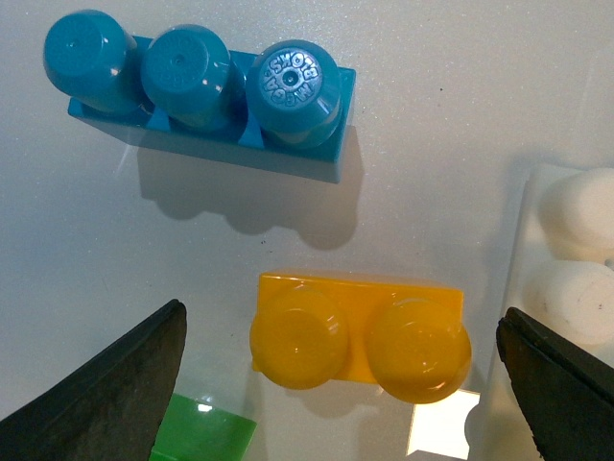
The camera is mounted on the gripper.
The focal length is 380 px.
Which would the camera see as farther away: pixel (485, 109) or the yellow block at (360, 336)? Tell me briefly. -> My answer is pixel (485, 109).
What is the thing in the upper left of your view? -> It's a blue toy building block with round studs on top.
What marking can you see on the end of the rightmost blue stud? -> It has a raised circular design with a small ring in the middle.
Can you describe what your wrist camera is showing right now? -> I'm looking down at a few colourful toy building blocks on a plain, greyish, speckled surface. There's a blue one, an orange-yellow one, part of a green one and part of a white one. Two dark gripper fingers reach in from the lower left and lower right.
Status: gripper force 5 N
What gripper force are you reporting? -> 5 N
